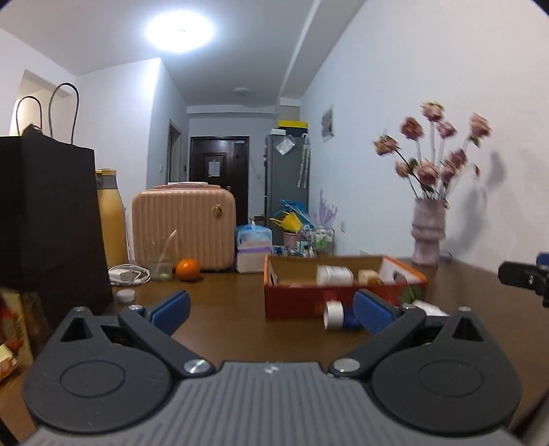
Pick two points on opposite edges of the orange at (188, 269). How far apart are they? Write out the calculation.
Actual size: about 6.7 cm
Endpoints: (174, 271), (200, 269)
Apparent size = sqrt((200 - 174)^2 + (271 - 269)^2) = 26 px
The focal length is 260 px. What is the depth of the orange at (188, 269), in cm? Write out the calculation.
Depth = focal length * actual size / apparent size = 260 * 6.7 / 26 = 67.0 cm
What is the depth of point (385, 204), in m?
1.464
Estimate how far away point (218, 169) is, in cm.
473.5
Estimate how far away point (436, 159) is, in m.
0.952
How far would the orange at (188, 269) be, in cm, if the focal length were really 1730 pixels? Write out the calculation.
Depth = focal length * actual size / apparent size = 1730 * 6.7 / 26 = 445.8 cm
